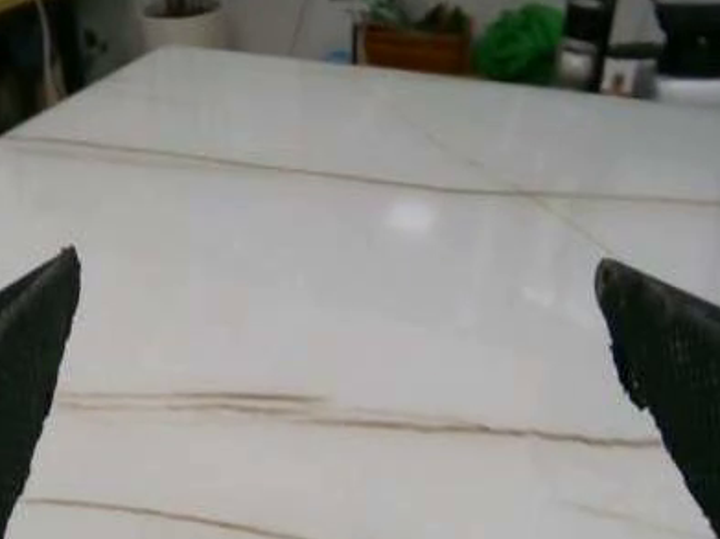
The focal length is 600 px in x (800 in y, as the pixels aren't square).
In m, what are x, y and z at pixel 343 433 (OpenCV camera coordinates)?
(-0.012, 0.080, 0.394)

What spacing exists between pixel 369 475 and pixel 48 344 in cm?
29.3

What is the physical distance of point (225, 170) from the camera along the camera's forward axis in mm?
678

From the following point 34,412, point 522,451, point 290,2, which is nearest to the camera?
point 34,412

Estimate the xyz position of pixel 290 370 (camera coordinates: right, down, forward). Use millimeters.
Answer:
(-53, 56, 437)

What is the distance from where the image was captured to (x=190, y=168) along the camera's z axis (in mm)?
681

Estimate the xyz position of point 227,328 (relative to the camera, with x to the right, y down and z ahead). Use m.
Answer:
(-0.107, 0.035, 0.466)

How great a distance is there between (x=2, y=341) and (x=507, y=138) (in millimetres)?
728

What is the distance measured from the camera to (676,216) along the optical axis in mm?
628

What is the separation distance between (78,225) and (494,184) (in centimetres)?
44.4

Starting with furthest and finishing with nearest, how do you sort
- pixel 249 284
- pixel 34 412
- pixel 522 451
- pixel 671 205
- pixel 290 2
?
1. pixel 290 2
2. pixel 671 205
3. pixel 249 284
4. pixel 522 451
5. pixel 34 412

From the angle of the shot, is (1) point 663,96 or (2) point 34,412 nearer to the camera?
(2) point 34,412

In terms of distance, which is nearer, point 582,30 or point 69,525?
point 69,525

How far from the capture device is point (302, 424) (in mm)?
399

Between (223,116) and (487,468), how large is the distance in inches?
22.01

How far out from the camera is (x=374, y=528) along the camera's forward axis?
344 mm

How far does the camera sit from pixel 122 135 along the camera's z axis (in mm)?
752

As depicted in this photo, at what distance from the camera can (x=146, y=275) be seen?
51.5cm

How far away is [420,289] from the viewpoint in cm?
51.8

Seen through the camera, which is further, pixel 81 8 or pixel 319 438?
pixel 81 8

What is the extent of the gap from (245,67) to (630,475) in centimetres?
76.2

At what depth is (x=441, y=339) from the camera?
0.47 m

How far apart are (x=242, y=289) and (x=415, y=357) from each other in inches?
6.14
